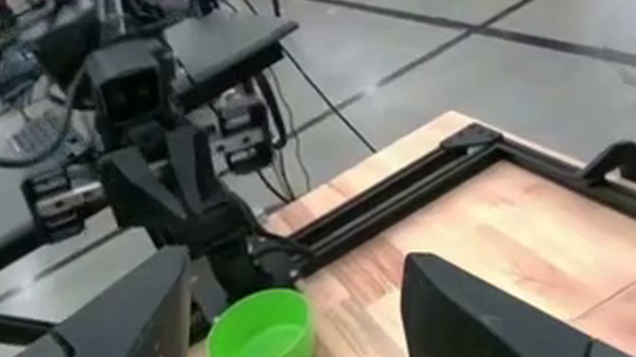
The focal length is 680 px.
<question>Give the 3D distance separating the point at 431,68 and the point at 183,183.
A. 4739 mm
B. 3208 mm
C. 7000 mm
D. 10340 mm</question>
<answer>B. 3208 mm</answer>
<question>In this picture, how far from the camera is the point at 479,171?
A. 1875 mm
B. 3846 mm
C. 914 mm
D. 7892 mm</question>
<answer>C. 914 mm</answer>
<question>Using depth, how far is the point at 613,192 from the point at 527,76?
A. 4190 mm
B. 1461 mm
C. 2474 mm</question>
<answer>C. 2474 mm</answer>
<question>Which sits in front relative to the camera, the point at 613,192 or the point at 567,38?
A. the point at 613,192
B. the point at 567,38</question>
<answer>A. the point at 613,192</answer>
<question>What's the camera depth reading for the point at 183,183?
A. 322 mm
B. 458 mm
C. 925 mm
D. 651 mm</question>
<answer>B. 458 mm</answer>
